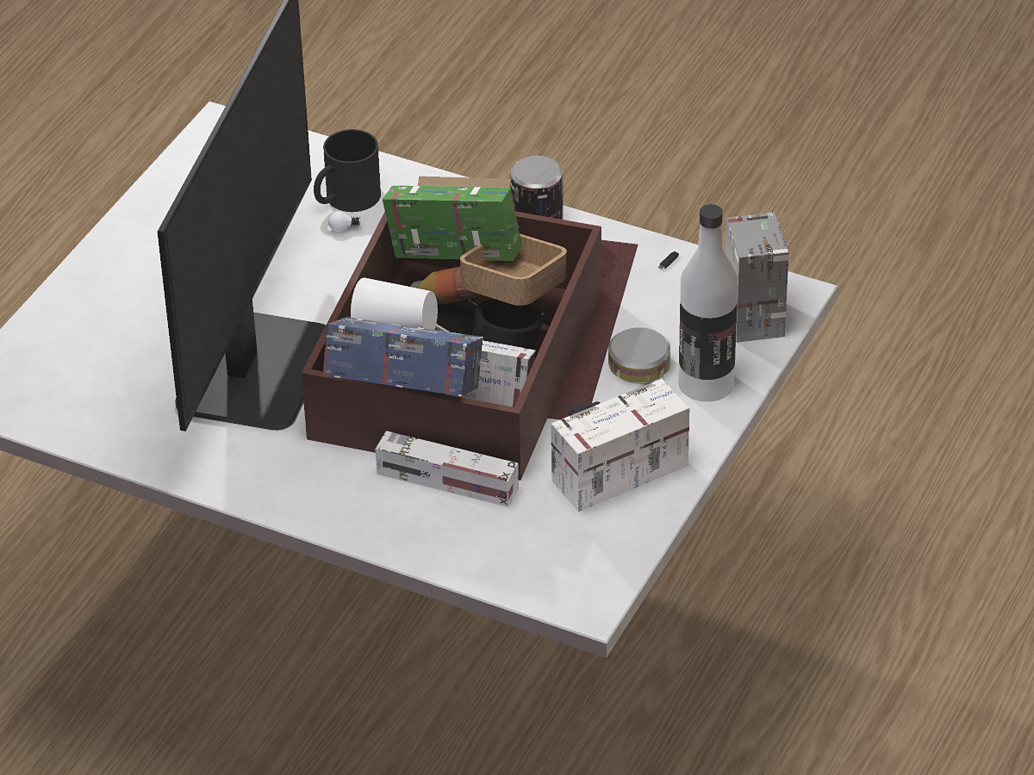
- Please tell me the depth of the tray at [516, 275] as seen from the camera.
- ~4.58 m.
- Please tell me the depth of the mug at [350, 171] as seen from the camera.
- ~4.79 m.
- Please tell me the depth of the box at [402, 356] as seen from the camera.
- ~4.36 m.
